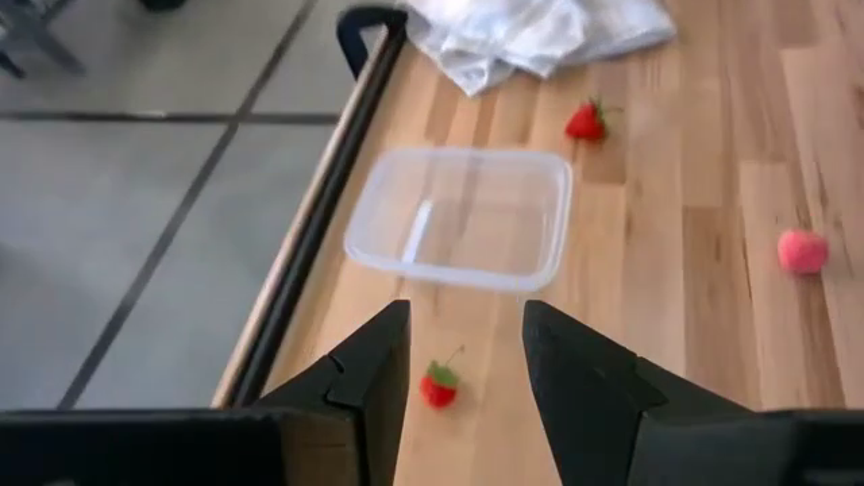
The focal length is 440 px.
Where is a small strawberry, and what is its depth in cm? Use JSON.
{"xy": [439, 382], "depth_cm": 32.3}
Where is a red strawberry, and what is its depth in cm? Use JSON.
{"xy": [586, 126], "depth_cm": 41.5}
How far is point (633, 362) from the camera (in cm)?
7.3
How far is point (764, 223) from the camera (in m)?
0.335
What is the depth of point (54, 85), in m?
2.677
